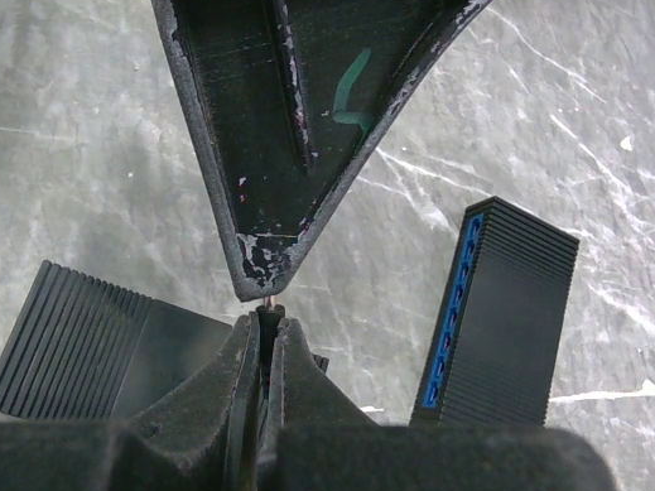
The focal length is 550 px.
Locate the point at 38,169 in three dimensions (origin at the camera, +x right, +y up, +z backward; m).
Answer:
(-0.144, 0.038, -0.264)

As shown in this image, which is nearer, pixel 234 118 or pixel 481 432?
pixel 481 432

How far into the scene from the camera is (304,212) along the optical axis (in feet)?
0.43

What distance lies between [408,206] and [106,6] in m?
0.21

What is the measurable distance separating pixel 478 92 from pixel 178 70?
30.4 cm

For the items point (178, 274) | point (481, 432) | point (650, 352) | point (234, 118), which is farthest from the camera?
point (650, 352)

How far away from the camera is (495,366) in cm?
30.3

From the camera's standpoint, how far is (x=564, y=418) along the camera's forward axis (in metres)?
0.34

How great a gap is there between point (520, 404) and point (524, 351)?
29 mm

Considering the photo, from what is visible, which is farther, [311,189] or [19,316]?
[19,316]

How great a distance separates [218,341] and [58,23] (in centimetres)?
19.1

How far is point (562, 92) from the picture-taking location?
41.0 centimetres

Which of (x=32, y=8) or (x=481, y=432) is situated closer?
(x=481, y=432)

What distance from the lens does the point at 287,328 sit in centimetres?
13.3

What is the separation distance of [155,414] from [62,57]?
0.26m

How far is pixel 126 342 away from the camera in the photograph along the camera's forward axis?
0.770 ft

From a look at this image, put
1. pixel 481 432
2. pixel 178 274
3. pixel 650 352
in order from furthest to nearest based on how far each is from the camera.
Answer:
pixel 650 352
pixel 178 274
pixel 481 432

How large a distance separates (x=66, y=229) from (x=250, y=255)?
0.17 m

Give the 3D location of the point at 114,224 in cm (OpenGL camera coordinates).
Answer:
(-10.8, 1.1, -27.1)

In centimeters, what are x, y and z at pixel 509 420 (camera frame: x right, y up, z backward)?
(9.7, -9.5, -29.8)

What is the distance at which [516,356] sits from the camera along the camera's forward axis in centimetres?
31.0

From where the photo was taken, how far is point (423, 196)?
345 mm

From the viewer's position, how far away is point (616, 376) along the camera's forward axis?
367 millimetres
